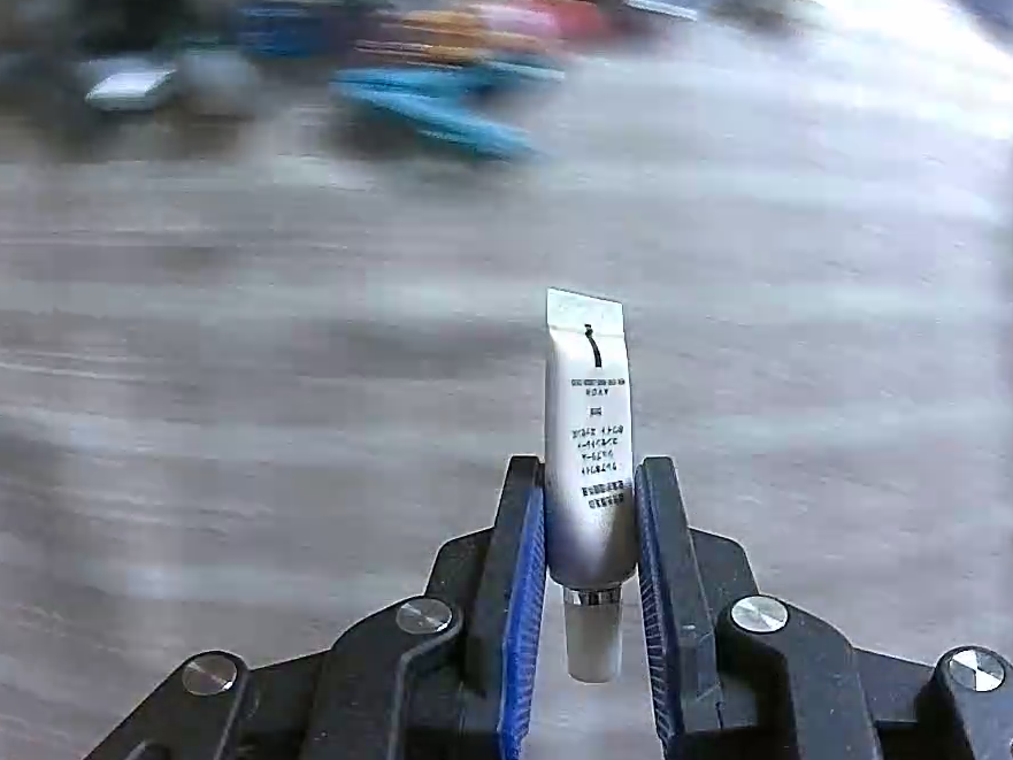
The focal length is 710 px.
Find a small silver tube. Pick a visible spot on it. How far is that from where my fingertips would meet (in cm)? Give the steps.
Where the fingertips would meet: at (588, 480), depth ~ 13.1 cm
Small silver tube: at (590, 423), depth ~ 11.2 cm
Forward = object depth - fingertip depth = 11.2 - 13.1 = -1.9 cm
Right of the fingertips ~ 0.0 cm
Down from the fingertips ~ -1.4 cm
Straight-line distance = sqrt(forward**2 + right**2 + down**2) = sqrt((-1.9)**2 + 0.0**2 + (-1.4)**2) = 2.4 cm
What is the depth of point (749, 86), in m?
0.193
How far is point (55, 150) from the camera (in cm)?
14.6
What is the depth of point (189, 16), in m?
0.162
